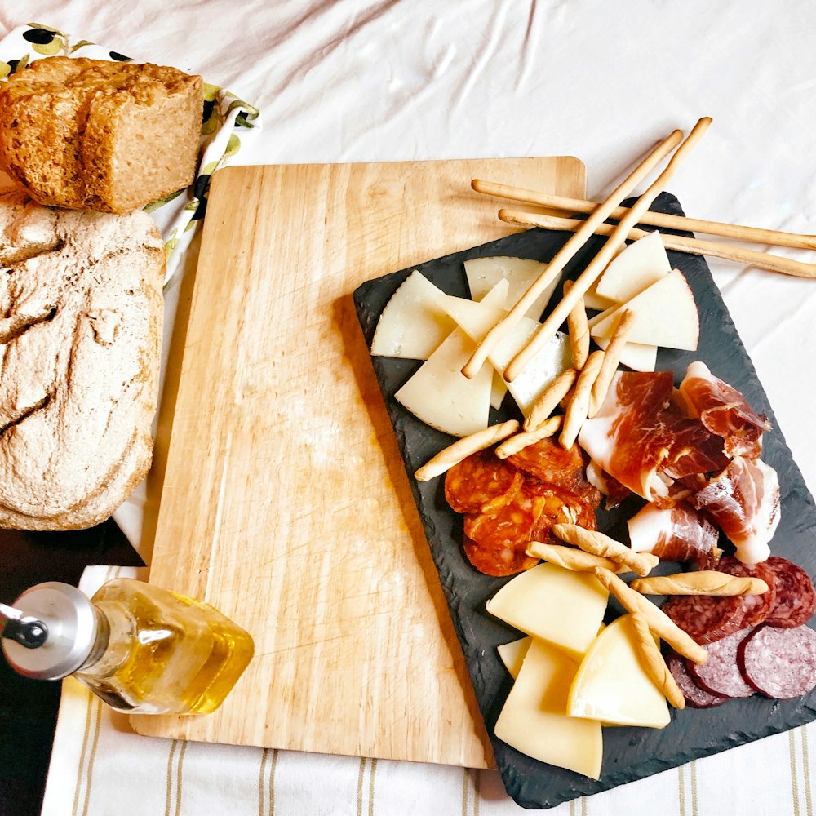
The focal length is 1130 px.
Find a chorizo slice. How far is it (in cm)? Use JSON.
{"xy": [481, 483], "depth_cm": 66.7}
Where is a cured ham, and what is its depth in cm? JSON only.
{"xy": [649, 436], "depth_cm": 64.8}
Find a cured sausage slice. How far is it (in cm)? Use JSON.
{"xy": [503, 534], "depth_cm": 65.2}
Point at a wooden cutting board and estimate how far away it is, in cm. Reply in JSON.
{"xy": [319, 459], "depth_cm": 70.5}
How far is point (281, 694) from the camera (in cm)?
67.9
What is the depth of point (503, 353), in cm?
67.5
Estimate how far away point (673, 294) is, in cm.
68.1
